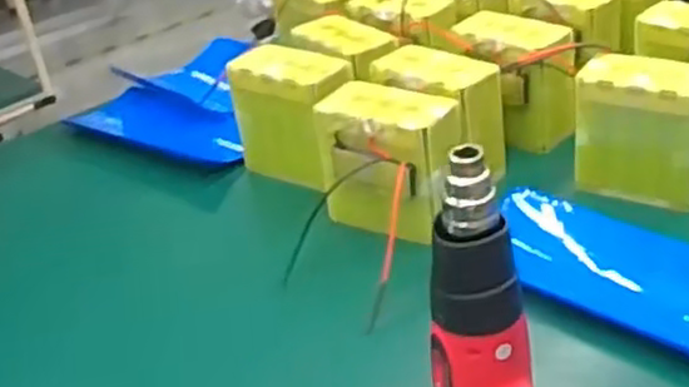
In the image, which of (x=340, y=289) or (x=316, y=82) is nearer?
(x=340, y=289)

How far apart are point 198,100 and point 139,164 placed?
11.5 cm

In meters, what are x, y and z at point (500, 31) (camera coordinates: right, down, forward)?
(0.190, -0.197, 1.051)

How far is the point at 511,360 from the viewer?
595mm

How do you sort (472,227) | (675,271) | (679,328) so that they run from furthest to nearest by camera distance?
(675,271) → (679,328) → (472,227)

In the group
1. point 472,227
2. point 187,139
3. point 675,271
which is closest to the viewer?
point 472,227

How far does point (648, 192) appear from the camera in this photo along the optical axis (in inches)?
37.05

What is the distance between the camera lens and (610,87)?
89.7 centimetres

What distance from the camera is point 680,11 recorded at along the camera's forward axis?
40.04 inches

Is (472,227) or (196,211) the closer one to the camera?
(472,227)

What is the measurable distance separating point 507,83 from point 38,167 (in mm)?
625

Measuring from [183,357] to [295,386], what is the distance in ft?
0.343

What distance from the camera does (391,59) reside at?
1.015 meters

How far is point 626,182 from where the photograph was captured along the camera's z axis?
3.117 feet

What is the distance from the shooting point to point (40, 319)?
90.6cm

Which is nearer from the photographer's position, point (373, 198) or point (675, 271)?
point (675, 271)

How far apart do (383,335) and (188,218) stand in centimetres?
32.6

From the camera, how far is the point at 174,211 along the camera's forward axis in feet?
3.553

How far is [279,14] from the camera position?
1278 millimetres

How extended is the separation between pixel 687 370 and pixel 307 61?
1.802 feet

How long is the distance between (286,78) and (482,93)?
228 mm

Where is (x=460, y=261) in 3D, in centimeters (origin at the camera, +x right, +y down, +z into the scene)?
(7.8, 4.5, 58.4)

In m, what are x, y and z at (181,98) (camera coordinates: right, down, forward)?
(-0.223, -0.132, 1.254)
